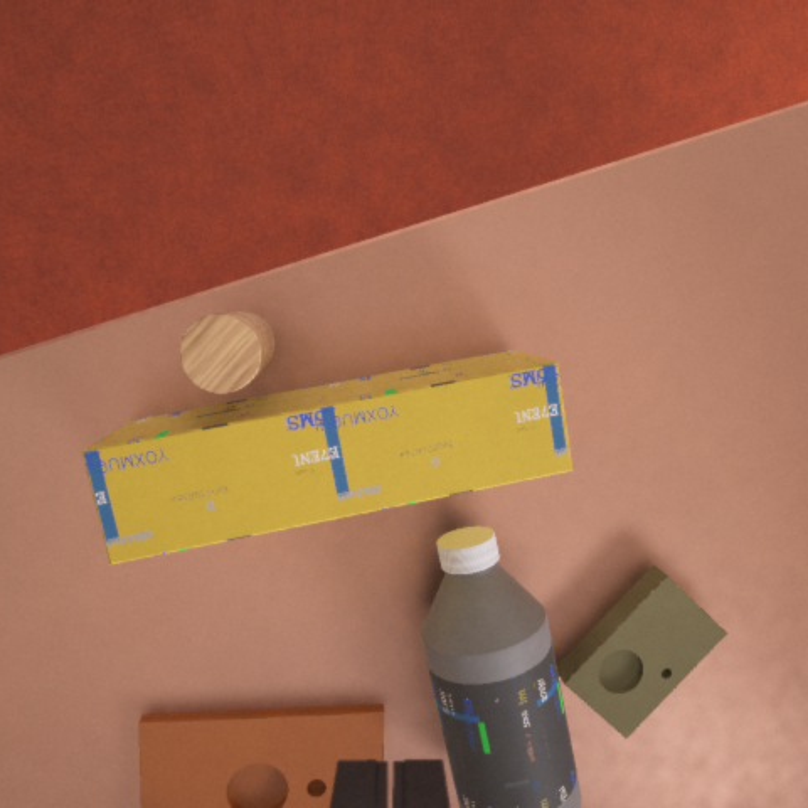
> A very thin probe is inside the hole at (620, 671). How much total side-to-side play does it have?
approx. 2.6 centimeters
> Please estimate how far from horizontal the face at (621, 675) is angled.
approx. 1°
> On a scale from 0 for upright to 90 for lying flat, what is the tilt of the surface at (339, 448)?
approx. 90°
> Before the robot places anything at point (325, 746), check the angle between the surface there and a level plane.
approx. 0°
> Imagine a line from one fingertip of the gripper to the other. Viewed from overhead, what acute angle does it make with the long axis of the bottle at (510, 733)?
approx. 77°
